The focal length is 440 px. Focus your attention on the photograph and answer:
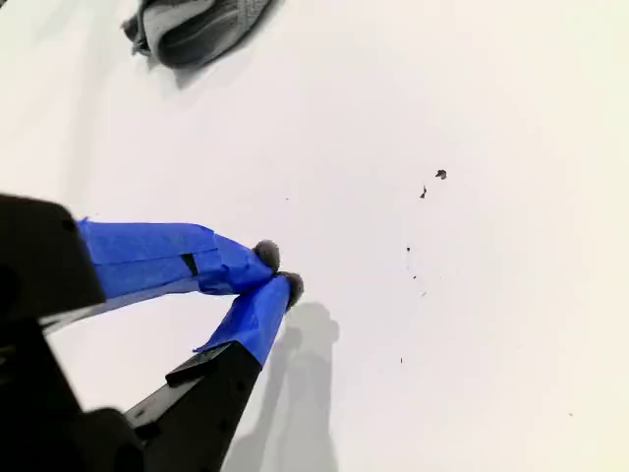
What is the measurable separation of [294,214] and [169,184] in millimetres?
88

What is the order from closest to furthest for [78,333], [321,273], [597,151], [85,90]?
[597,151] → [321,273] → [78,333] → [85,90]

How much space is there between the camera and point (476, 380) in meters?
0.129

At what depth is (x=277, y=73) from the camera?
22.1 centimetres

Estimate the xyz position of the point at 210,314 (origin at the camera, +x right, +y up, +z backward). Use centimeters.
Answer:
(-4.6, -3.4, -19.0)

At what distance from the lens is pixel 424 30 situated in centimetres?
18.2

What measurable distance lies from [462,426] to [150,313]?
14.6 centimetres

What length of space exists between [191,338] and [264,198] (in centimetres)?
6.9

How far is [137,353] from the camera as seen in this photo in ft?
0.671

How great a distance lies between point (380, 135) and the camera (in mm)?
176

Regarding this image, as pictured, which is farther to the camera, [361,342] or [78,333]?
[78,333]

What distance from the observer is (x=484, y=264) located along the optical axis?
0.139 m

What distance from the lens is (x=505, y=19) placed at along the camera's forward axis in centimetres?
16.4

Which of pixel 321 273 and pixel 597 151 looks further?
pixel 321 273

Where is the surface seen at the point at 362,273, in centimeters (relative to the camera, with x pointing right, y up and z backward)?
(1.6, -1.4, -16.0)

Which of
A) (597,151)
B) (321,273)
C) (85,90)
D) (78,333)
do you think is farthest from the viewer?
(85,90)

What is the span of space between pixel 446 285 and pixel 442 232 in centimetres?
1.8

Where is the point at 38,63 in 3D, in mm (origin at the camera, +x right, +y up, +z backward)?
(-238, 147, -379)

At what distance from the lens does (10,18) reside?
0.473 meters

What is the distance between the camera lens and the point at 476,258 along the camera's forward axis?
141 mm

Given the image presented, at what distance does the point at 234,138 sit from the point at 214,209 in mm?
38

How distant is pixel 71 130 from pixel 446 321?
29.1cm

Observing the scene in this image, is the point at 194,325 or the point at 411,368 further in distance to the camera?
the point at 194,325
